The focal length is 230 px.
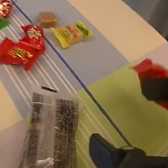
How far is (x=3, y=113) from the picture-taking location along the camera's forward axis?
0.192 m

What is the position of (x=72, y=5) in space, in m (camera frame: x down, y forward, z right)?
(-0.113, 0.319, -0.014)

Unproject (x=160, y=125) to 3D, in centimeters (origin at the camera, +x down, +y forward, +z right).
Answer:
(4.3, 23.2, 8.2)

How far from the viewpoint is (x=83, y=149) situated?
0.194 meters

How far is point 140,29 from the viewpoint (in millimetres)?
328

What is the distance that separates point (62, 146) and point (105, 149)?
2.42 inches

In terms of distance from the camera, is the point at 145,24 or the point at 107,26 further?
the point at 145,24

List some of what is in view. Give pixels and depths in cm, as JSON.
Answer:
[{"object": "brown cube", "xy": [48, 19], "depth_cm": 27.3}, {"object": "red candy", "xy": [151, 68], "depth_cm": 18.5}]

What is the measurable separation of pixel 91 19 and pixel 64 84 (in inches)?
4.84

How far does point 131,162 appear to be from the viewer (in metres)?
0.091

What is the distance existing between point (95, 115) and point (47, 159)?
7.5 cm

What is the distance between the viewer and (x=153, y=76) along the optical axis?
18.5 cm

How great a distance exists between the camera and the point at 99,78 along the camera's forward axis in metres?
0.248

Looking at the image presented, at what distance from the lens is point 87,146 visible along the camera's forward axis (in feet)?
0.642

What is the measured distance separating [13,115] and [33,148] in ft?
0.152

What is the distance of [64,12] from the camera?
0.996ft

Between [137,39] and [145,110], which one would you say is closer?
[145,110]

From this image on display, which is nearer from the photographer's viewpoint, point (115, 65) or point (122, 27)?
point (115, 65)
